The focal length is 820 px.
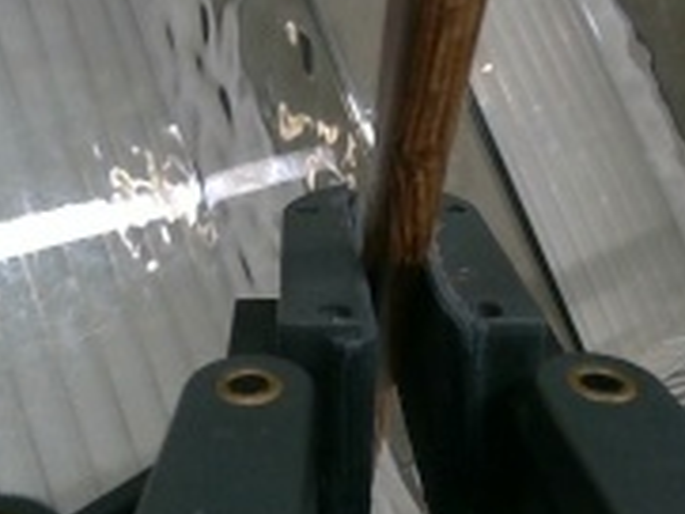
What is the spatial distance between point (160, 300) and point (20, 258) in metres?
0.035

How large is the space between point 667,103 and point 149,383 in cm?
22.2

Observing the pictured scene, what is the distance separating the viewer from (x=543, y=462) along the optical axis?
69mm

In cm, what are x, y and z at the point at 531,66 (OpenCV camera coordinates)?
(6.7, -6.8, 29.1)

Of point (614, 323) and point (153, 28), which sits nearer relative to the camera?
point (153, 28)

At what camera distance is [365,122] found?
0.151m

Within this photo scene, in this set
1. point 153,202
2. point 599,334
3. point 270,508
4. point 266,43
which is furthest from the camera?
point 599,334

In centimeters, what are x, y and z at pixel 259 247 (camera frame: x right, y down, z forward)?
(-2.0, -0.2, 19.5)

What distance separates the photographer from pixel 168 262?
0.204 m

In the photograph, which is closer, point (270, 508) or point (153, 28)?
point (270, 508)

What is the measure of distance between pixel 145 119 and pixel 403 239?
14.1 cm

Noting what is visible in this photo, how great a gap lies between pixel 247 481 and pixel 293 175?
12.1 centimetres

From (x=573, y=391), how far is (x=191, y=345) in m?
0.143

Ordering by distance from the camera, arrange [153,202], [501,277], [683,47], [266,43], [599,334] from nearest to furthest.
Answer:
1. [501,277]
2. [266,43]
3. [153,202]
4. [599,334]
5. [683,47]

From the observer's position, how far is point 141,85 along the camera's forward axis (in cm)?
21.2

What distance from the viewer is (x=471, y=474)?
80 millimetres

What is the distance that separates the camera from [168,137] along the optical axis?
8.34 inches

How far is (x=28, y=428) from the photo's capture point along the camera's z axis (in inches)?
7.03

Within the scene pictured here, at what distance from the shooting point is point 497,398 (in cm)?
7.8

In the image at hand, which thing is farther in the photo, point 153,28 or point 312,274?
point 153,28

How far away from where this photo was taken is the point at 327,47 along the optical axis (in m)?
0.157

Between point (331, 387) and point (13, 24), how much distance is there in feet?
0.535

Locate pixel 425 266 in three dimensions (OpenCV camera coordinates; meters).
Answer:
(0.009, 0.001, 0.089)
